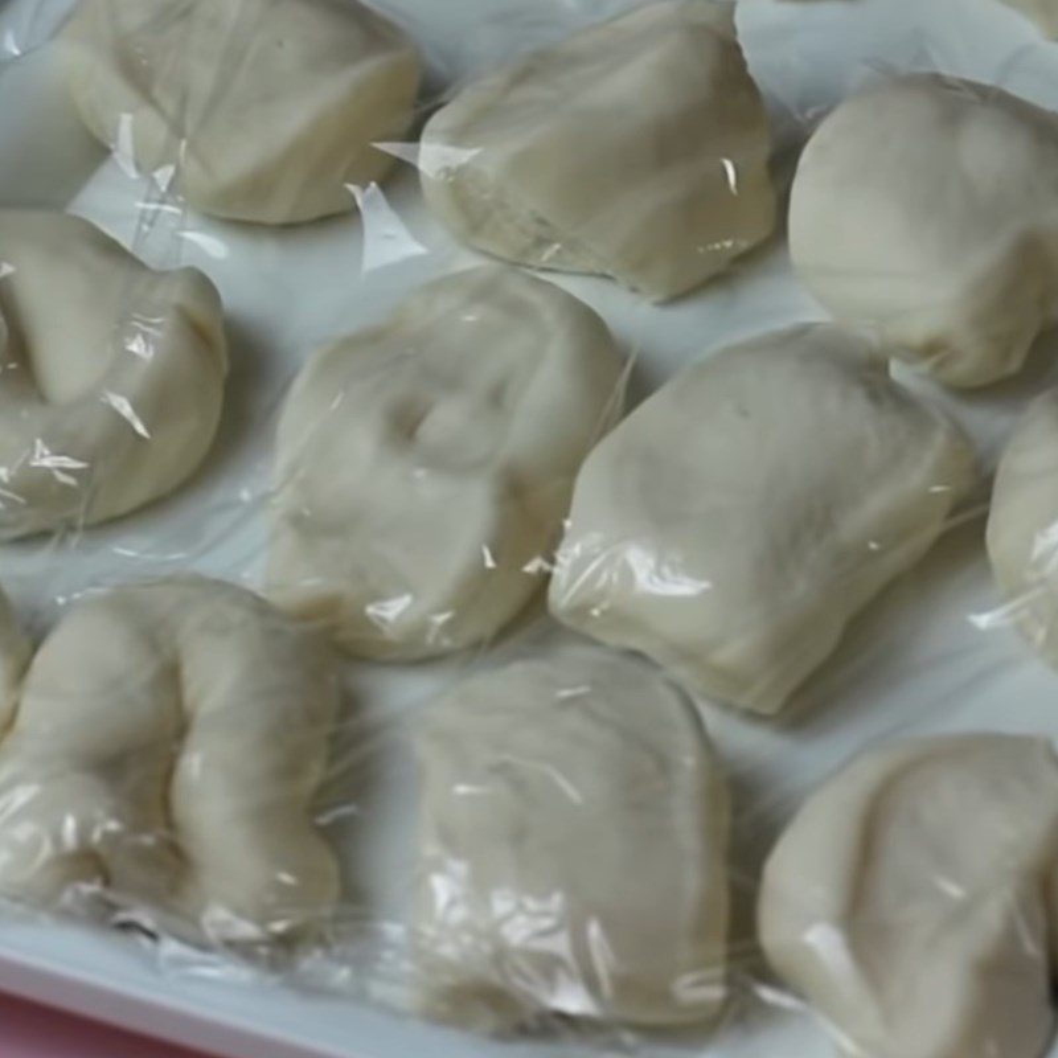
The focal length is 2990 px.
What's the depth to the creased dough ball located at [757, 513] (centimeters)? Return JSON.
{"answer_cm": 45.3}
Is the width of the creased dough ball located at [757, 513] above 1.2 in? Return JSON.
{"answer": true}
